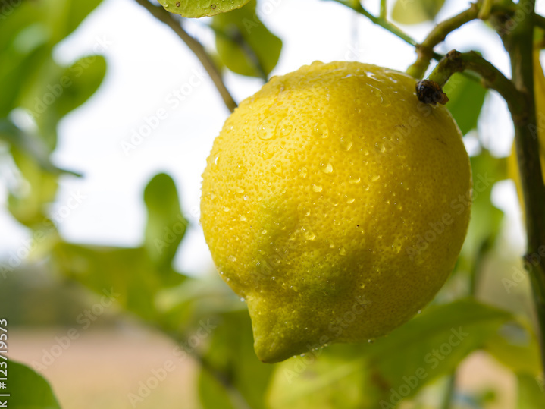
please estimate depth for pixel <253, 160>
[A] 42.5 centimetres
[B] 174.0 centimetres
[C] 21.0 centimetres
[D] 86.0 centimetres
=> C
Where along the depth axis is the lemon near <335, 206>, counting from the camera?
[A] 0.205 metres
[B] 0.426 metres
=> A
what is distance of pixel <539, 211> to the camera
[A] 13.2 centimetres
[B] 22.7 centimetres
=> B
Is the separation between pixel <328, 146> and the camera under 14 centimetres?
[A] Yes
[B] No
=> B
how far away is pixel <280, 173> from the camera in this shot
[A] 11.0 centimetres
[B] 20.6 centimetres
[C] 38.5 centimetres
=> B
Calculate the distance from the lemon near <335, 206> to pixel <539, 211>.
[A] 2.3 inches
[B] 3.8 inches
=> A
